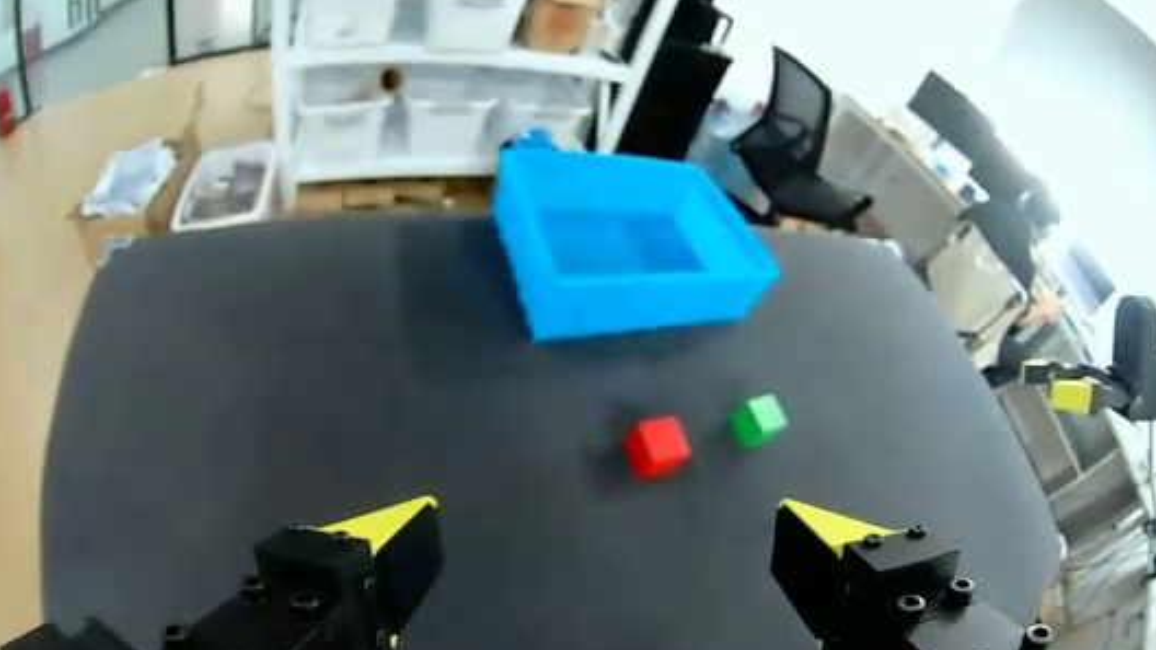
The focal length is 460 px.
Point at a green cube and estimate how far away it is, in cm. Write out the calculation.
Position in the image: (760, 419)
Edge pixels: (734, 434), (780, 408)
Apparent size = √((780 - 734)² + (434 - 408)²) = 53 px
Actual size ≈ 4.3 cm
Distance from the camera = focal length · actual size / apparent size = 460 · 4.3 / 53 = 37.3 cm
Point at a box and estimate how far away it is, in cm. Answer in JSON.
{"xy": [640, 298], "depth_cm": 35.6}
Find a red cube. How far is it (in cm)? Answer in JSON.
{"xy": [653, 447], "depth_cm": 29.9}
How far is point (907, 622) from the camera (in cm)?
4.3
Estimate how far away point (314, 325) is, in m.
0.289
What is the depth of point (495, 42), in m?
1.077
